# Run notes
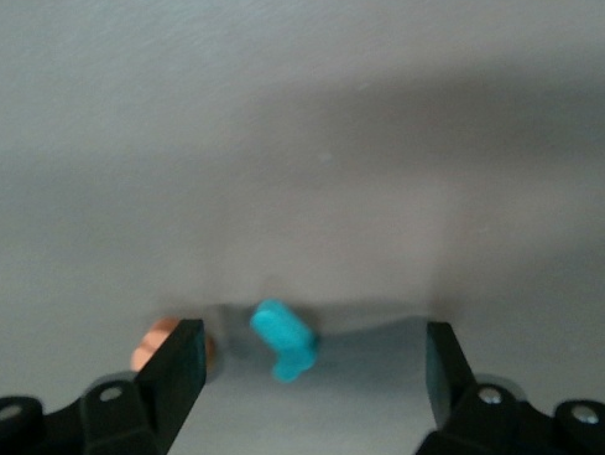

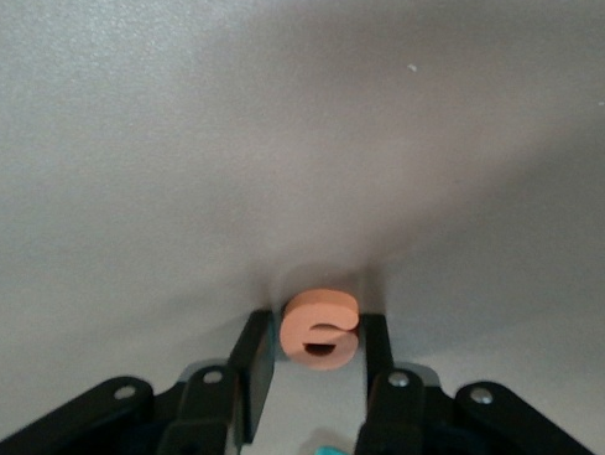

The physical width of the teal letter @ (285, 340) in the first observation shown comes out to 15 mm.
